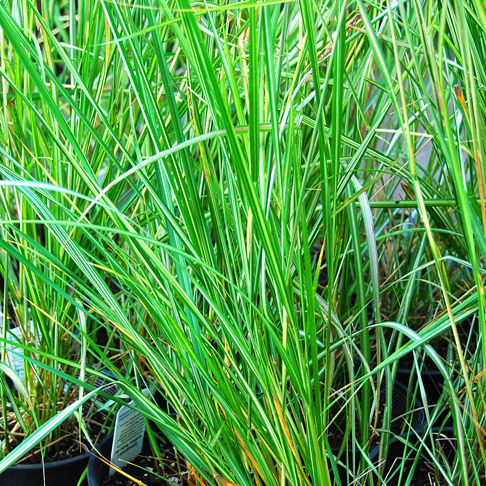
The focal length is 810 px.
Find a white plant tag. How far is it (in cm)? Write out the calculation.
Position in the image: (127, 435)
Endpoints: (110, 475), (143, 390)
Apparent size = sqrt((143 - 110)**2 + (475 - 390)**2) = 91 px
True size ~ 8.5 cm
Distance = focal length * true size / apparent size = 810 * 8.5 / 91 = 75.7 cm
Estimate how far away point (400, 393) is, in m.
0.890
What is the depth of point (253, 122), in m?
0.535
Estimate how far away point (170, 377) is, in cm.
63.6
